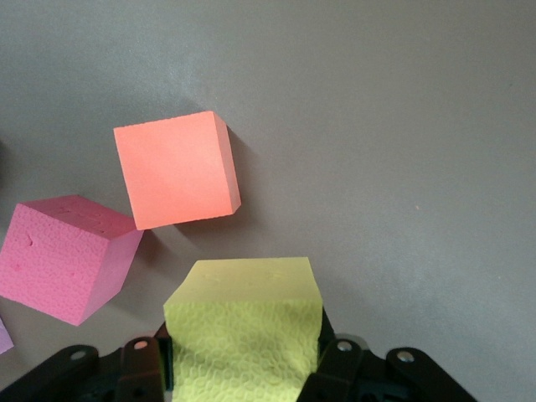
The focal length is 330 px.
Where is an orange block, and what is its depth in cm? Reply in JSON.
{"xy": [176, 169], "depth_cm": 19.1}
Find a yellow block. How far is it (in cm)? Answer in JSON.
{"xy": [244, 331], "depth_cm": 12.4}
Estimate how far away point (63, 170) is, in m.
0.250
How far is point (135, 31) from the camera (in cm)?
24.1
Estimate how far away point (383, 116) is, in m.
0.246
